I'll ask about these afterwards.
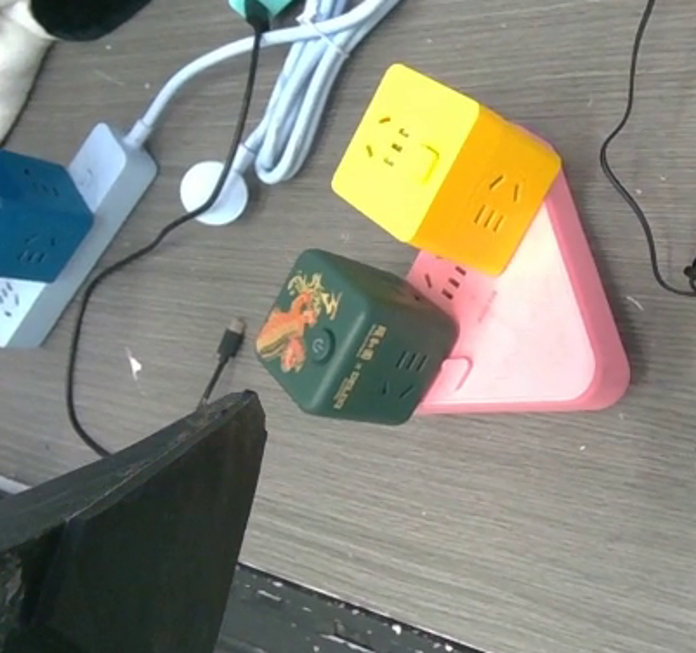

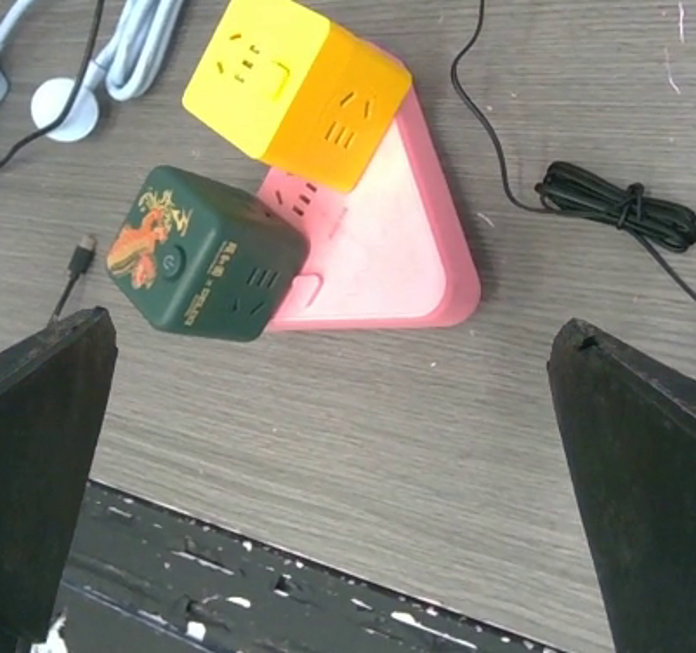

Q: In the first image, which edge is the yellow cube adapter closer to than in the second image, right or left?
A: right
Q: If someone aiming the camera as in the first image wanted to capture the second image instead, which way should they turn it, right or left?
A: right
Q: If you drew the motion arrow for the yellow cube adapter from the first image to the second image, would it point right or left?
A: left
